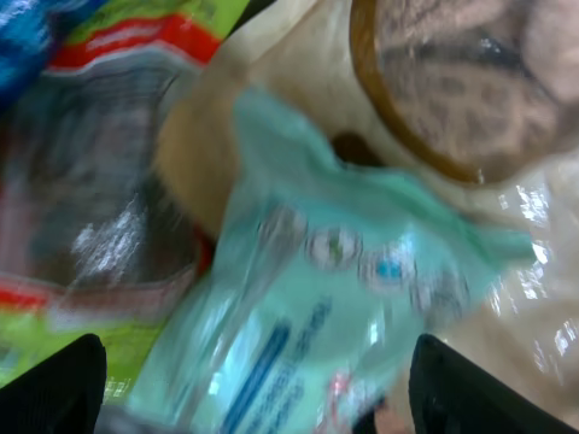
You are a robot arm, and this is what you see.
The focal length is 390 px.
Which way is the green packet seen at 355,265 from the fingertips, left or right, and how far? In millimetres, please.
27 mm right to line up with the green packet seen at 355,265.

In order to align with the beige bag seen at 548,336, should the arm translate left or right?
Pretty sure it's right.

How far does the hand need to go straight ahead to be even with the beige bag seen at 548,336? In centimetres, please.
Estimated 1.5 cm.

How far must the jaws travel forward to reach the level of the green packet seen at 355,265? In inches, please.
0.5 in from the fingertips.

